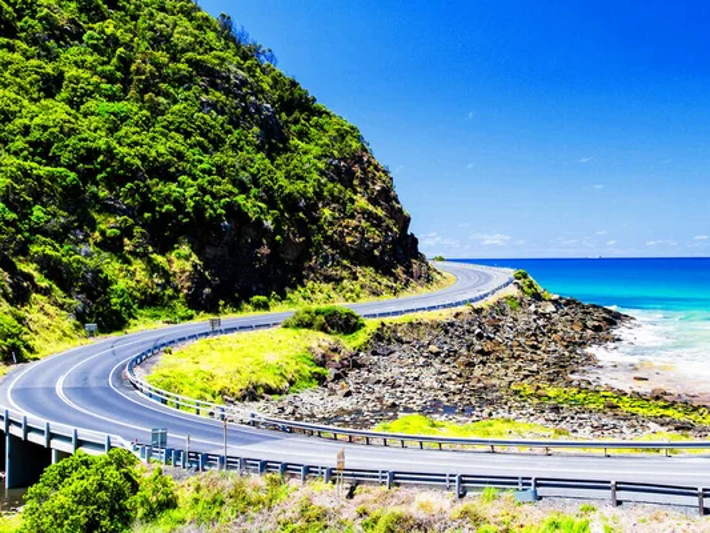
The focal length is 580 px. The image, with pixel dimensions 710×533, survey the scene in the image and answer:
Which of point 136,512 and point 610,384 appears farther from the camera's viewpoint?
point 610,384

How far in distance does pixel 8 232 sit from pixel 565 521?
4947 cm

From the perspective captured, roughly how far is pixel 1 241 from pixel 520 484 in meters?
47.3

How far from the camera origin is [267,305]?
224 ft

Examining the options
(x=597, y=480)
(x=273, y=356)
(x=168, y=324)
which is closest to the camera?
(x=597, y=480)

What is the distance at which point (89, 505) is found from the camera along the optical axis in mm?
19140

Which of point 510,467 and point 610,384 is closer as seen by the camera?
point 510,467

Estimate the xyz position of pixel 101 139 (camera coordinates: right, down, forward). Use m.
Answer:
(-28.21, -14.18, 64.42)

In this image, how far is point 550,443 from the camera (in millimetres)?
23542

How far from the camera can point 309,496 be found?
20.2 meters

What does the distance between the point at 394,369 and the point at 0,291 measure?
105 ft

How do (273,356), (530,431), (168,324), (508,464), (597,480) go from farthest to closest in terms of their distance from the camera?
1. (168,324)
2. (273,356)
3. (530,431)
4. (508,464)
5. (597,480)

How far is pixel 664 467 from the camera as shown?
2166 cm

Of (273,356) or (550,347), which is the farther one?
(550,347)

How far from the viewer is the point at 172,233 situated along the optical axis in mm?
63620

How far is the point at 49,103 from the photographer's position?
66.9m

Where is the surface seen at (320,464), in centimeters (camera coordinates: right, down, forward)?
(-137, 784, 2281)

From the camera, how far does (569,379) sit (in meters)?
51.1

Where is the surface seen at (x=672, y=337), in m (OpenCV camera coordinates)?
(42.89, 9.64, 77.37)

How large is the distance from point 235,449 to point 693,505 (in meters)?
17.2

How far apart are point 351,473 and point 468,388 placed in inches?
1073

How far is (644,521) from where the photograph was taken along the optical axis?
17.0m

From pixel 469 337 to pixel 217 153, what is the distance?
4141 cm
